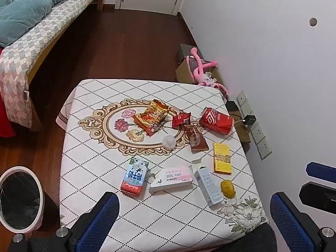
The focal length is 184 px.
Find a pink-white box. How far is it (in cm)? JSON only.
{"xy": [173, 179], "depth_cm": 44.3}
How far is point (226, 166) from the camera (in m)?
0.547
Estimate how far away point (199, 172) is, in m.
0.480
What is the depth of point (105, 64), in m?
1.236
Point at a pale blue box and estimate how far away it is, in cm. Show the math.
Pixel: (208, 187)
Edge pixels: (200, 168), (216, 203)
Size in pixels = sqrt((216 - 200)^2 + (203 - 168)^2) = 38 px
True size ≈ 10.3 cm
Distance = focal length * true size / size in pixels = 184 * 10.3 / 38 = 49.9 cm
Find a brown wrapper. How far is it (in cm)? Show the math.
Pixel: (196, 140)
Edge pixels: (191, 124), (201, 151)
Size in pixels = sqrt((201 - 191)^2 + (151 - 124)^2) = 29 px
True size ≈ 8.7 cm
Distance = focal length * true size / size in pixels = 184 * 8.7 / 29 = 55.2 cm
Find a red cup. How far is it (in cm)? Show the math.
Pixel: (217, 120)
Edge pixels: (201, 115), (232, 128)
Size in pixels = sqrt((232 - 201)^2 + (128 - 115)^2) = 34 px
True size ≈ 10.8 cm
Distance = focal length * true size / size in pixels = 184 * 10.8 / 34 = 58.4 cm
